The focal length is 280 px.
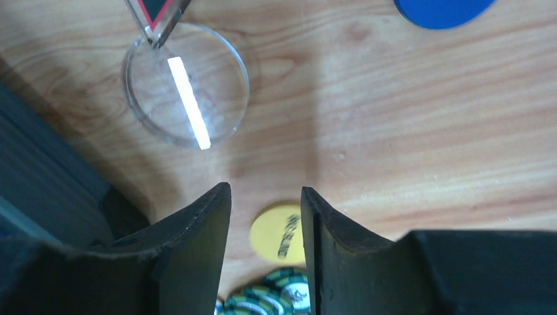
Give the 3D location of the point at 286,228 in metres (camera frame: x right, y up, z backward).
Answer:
(0.006, -0.045, -0.175)

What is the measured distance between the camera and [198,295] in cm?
8.9

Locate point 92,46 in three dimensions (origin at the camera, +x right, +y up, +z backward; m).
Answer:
(-0.083, 0.050, -0.126)

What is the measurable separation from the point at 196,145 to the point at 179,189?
1.24 inches

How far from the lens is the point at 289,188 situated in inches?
6.39

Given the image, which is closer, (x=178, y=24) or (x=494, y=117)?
(x=178, y=24)

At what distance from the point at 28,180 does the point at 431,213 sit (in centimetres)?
20.5

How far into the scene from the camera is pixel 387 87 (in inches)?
5.35

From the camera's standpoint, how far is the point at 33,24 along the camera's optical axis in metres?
0.12

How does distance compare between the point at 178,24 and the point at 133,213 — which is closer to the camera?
the point at 178,24

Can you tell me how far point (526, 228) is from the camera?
177 mm

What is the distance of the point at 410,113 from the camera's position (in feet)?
0.47

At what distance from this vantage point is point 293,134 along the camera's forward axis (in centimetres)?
14.7

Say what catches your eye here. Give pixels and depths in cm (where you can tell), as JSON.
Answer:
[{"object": "yellow dealer button", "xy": [279, 233], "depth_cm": 17.7}, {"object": "clear round button", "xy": [186, 83]}]

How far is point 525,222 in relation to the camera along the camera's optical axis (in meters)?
0.17

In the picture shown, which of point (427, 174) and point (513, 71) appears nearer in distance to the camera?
point (513, 71)

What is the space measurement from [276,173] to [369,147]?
5.2 cm
